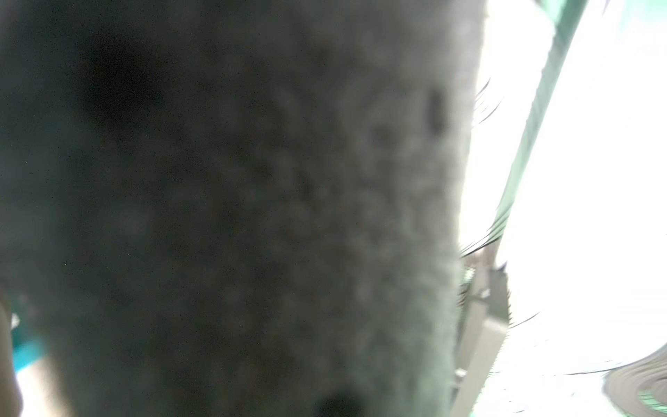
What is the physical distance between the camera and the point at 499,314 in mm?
379

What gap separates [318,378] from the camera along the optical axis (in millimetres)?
53

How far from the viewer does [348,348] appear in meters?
0.054

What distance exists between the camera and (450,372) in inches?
2.71

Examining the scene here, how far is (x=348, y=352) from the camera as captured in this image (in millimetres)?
54

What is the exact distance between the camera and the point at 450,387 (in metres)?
0.069

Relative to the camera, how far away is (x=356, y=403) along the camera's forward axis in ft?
0.177

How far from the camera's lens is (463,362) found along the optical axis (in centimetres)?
43.4

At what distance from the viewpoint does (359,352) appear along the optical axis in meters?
0.055
